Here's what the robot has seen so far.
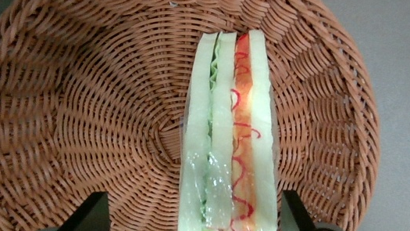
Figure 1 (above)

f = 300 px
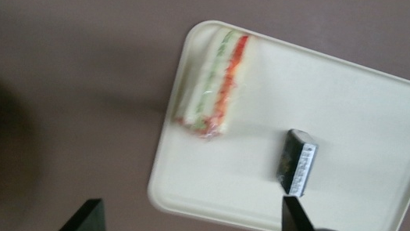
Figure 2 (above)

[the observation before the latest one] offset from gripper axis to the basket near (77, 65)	4.5 in left, 2.6 in up
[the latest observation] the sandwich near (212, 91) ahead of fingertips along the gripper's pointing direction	7.8 in
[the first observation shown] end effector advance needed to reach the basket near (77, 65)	3.5 in
